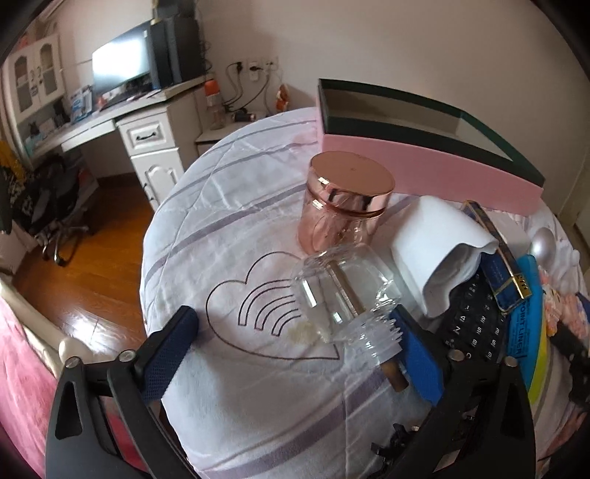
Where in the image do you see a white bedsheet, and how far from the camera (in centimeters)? (229,228), 14.4 centimetres
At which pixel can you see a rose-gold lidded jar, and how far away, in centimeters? (343,199), 9.8 centimetres
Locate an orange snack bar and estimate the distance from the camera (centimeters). I don't see an orange snack bar.
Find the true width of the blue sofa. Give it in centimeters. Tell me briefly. This image doesn't seem to have a blue sofa in it.
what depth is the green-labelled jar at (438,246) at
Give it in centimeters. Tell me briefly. I can't find the green-labelled jar in this picture.
